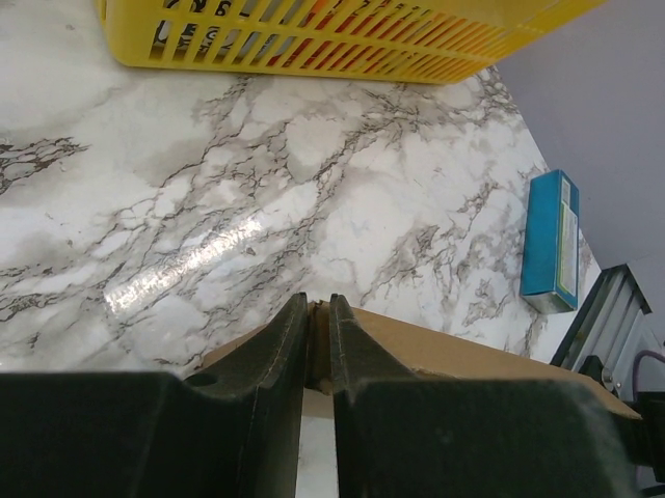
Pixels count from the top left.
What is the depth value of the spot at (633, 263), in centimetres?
63.1 cm or so.

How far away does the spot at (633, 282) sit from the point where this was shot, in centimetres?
I'd say 65.9 cm.

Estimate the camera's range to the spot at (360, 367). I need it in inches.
Estimated at 3.2 in.

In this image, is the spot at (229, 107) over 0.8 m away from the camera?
No

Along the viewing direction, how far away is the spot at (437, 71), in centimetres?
Maybe 42.0 cm.

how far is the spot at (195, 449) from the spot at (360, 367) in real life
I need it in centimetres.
Estimated: 4.2 cm.

